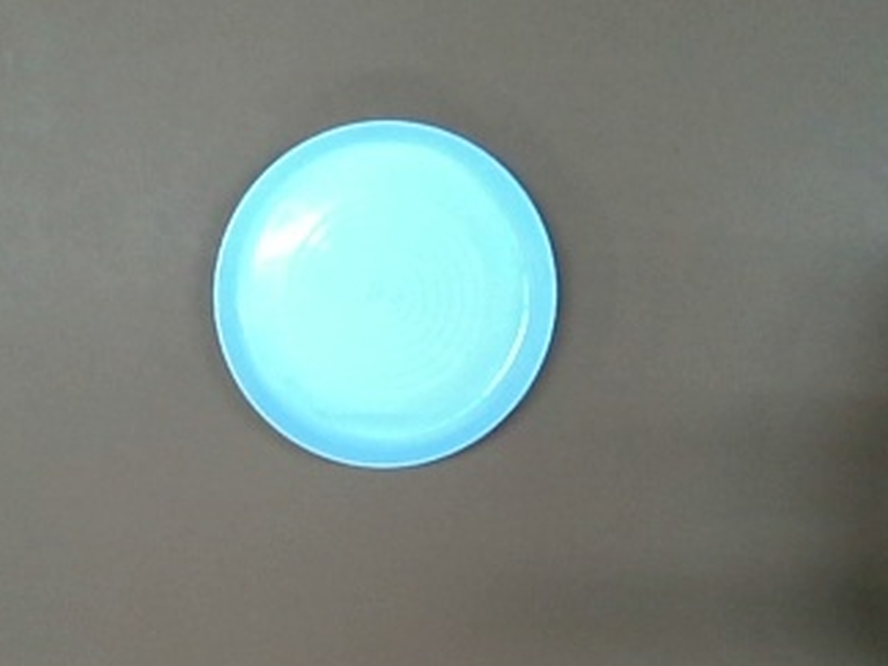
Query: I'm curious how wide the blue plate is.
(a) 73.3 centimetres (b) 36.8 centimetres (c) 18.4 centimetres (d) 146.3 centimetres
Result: (c) 18.4 centimetres
